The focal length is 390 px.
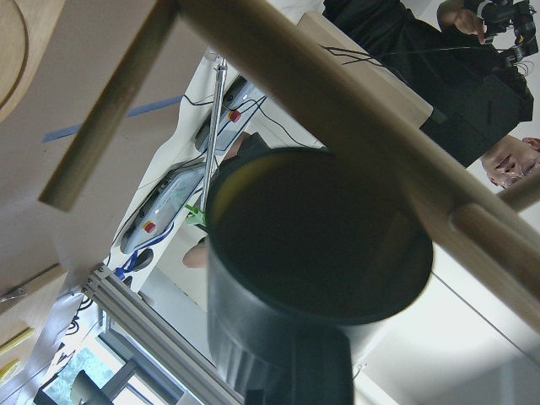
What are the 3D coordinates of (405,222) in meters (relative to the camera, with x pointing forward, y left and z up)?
(0.143, -0.049, -0.006)

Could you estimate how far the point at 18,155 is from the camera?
1.024 ft

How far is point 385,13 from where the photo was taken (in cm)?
123.5

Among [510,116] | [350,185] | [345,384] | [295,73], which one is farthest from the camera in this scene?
[510,116]

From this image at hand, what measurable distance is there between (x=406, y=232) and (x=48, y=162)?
1.077ft

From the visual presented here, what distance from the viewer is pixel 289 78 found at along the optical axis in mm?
127

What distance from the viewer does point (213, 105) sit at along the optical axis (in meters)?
0.825

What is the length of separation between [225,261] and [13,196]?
31.7cm

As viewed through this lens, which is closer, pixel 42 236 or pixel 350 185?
pixel 350 185

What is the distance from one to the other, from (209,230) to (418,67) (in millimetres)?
1248

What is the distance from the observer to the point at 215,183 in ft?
0.474

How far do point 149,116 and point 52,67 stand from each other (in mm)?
172

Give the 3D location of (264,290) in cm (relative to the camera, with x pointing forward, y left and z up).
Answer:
(18.5, 0.3, -4.0)

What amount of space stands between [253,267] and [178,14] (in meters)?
0.107

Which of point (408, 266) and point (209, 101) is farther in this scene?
point (209, 101)

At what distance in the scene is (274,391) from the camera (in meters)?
0.132

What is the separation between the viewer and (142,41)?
128 millimetres

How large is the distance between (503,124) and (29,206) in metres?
0.915

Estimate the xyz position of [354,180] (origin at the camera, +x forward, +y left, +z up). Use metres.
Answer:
(0.149, -0.032, 0.009)

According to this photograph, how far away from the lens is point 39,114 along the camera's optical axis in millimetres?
298

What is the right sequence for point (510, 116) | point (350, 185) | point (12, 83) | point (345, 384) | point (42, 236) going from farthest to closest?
point (510, 116)
point (42, 236)
point (12, 83)
point (350, 185)
point (345, 384)

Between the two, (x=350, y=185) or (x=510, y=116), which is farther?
(x=510, y=116)

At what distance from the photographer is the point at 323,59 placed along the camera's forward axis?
12.6cm
